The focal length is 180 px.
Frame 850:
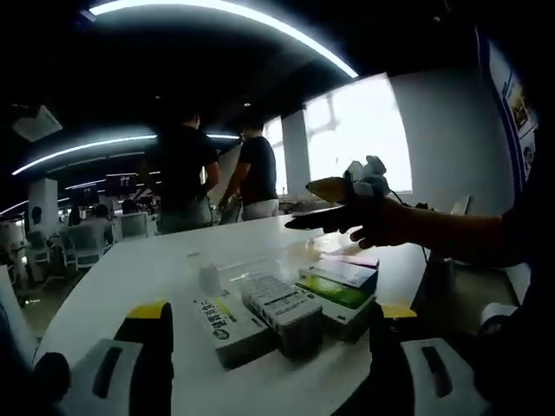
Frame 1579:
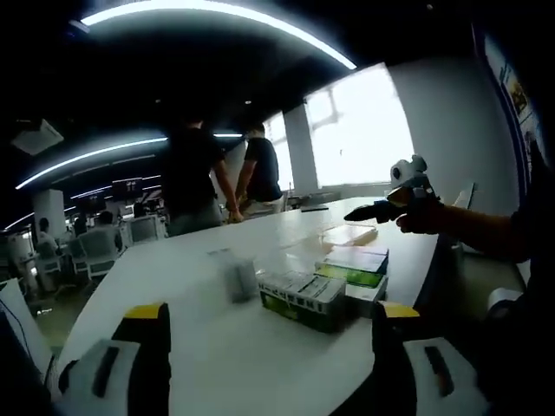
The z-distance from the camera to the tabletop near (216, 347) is 187 millimeters.
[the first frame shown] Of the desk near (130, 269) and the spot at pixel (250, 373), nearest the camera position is the spot at pixel (250, 373).
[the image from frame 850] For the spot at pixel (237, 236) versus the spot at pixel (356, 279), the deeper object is the spot at pixel (237, 236).
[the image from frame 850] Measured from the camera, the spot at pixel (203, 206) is 1227 millimeters away.
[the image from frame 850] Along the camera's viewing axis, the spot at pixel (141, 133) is 2746 millimeters out.
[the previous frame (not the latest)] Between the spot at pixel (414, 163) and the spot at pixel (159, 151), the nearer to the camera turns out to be the spot at pixel (159, 151).
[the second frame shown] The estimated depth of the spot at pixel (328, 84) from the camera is 2434 millimeters.
